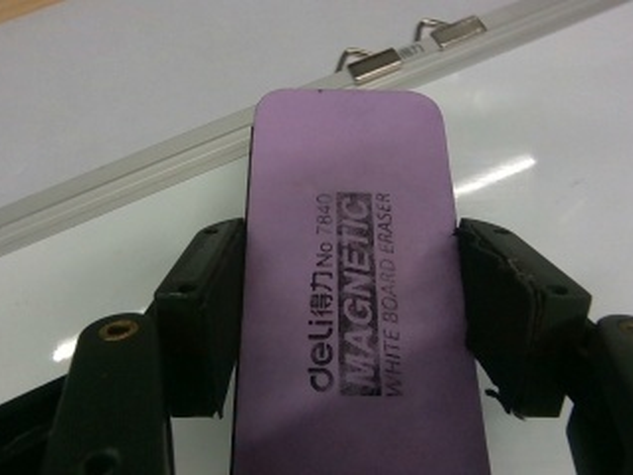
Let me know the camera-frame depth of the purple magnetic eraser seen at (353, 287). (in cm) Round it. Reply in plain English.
The purple magnetic eraser seen at (353, 287) is at a depth of 9 centimeters.
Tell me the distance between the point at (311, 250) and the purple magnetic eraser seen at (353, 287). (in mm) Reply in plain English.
From the point at (311, 250) to the purple magnetic eraser seen at (353, 287) it is 12 millimeters.
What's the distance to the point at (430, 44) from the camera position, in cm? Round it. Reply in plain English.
In camera coordinates, the point at (430, 44) has a depth of 16 centimeters.
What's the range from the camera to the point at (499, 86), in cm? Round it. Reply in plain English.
From the viewpoint of this photo, the point at (499, 86) is 15 centimeters away.
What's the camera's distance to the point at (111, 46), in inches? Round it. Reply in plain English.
The range from the camera to the point at (111, 46) is 7 inches.
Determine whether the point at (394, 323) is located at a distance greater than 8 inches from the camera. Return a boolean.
False
